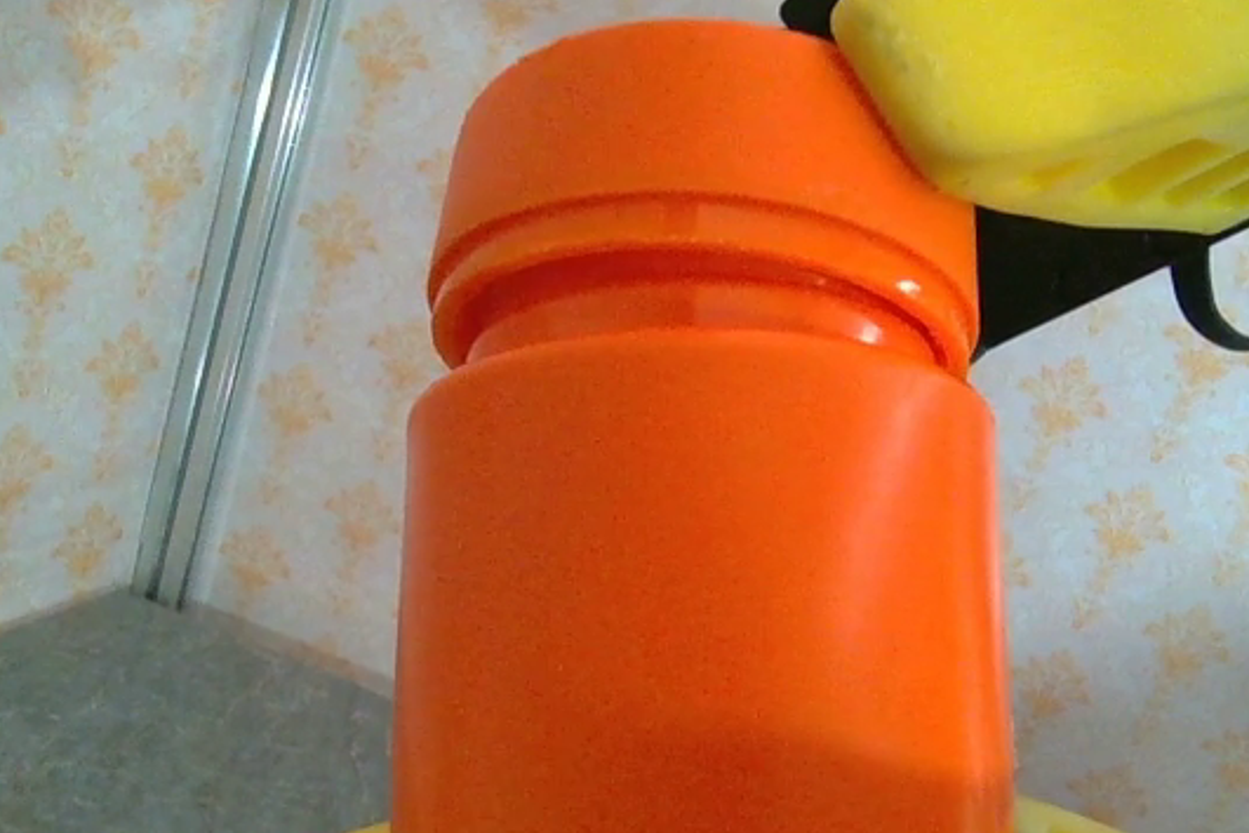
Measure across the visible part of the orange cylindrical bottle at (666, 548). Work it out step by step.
True size ≈ 4.5 cm
Endpoints: (405, 548), (996, 548)
Apparent size = 996 − 405 = 591 px
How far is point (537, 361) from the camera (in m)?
0.065
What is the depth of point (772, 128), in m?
0.067
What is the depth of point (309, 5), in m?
0.587
